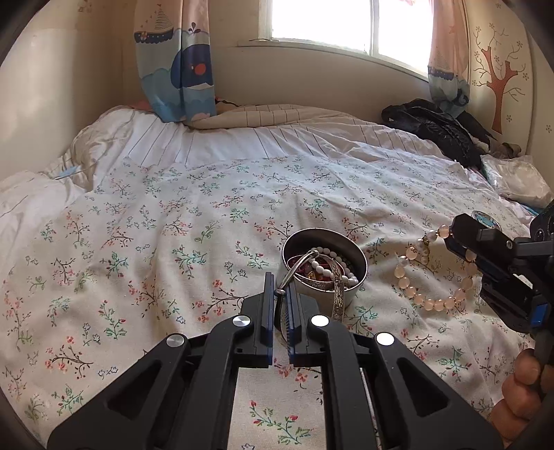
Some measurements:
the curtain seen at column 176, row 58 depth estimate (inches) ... 24
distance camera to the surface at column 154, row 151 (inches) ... 22
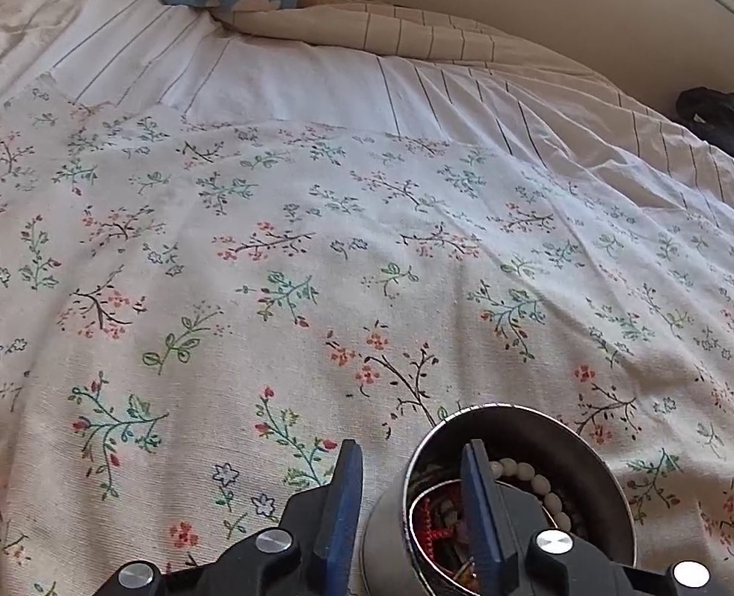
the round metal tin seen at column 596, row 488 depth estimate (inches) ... 6
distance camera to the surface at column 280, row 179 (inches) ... 14
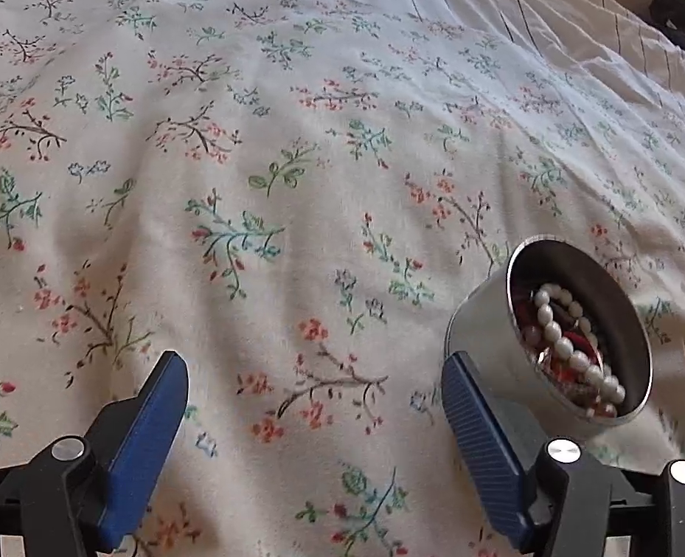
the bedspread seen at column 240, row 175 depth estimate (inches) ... 9
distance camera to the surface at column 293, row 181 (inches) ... 9
